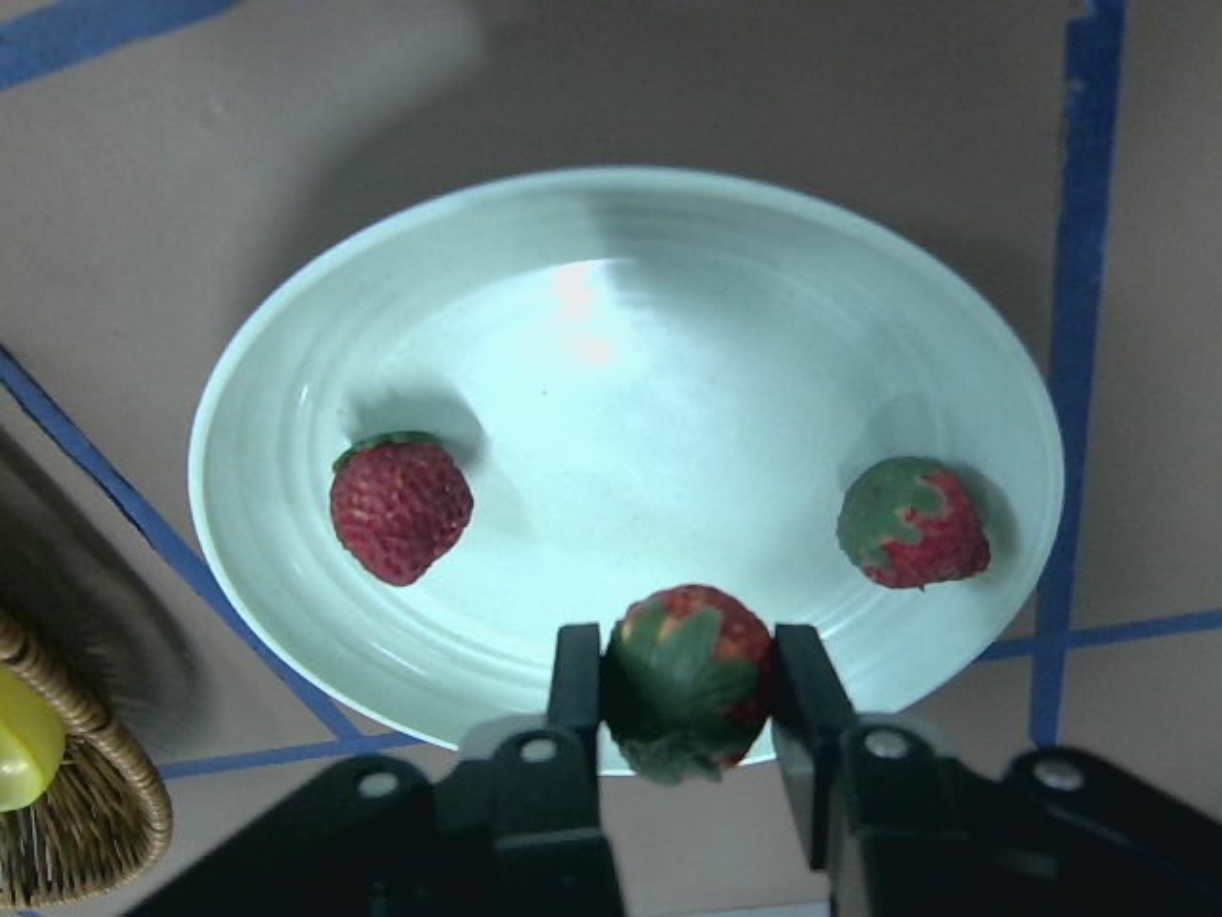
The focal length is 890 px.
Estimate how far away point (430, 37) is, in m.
0.154
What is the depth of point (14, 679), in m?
0.241
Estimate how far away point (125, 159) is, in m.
0.169
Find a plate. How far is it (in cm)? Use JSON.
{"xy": [659, 362], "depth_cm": 19.3}
